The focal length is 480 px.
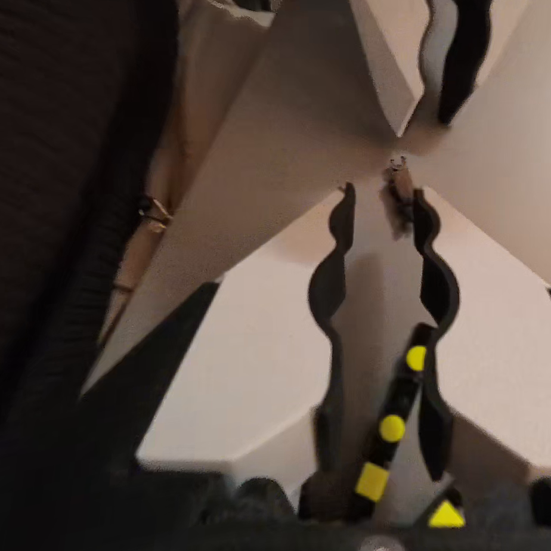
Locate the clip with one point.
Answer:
(399, 187)

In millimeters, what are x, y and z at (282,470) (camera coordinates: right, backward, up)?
(2, -73, -28)

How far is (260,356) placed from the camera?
0.271 ft

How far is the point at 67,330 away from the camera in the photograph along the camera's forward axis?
19.4 cm

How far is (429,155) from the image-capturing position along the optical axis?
173 millimetres

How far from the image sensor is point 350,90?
0.184m

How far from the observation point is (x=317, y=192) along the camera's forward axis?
183 mm

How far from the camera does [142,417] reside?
0.077 meters

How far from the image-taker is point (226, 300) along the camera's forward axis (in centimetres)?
9.5

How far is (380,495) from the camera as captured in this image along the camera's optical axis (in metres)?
0.164
